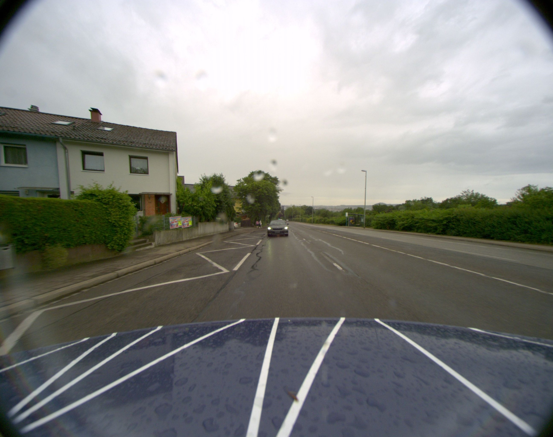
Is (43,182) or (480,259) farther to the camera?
(43,182)

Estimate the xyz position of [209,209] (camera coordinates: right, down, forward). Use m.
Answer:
(-5.59, -0.94, 15.98)

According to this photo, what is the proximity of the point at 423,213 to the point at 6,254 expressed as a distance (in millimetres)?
29422

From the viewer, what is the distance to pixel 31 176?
38.3ft

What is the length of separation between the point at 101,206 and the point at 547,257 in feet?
61.7

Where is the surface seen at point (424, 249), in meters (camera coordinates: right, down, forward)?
(7.73, 1.49, 10.22)

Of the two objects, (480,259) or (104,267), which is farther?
(480,259)

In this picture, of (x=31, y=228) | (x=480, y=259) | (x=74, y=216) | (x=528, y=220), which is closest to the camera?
(x=31, y=228)

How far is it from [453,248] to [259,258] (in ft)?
34.6

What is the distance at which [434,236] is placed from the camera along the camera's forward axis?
60.6ft

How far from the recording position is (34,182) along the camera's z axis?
38.6 feet

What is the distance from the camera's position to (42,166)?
11.8 m

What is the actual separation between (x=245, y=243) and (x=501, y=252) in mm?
13956

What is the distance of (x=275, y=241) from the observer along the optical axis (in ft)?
47.0

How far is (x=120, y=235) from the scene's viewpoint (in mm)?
7808

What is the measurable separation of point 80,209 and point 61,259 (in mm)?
1677

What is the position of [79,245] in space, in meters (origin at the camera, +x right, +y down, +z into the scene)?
(-6.55, 0.83, 6.41)

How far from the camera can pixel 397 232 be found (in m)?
24.0

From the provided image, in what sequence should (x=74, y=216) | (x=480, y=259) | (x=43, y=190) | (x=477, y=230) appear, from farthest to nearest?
1. (x=477, y=230)
2. (x=43, y=190)
3. (x=480, y=259)
4. (x=74, y=216)

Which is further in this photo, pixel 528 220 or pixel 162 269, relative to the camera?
pixel 528 220

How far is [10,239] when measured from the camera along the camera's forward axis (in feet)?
15.3

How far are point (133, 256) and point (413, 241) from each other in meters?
17.2

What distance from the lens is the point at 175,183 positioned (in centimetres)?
1666
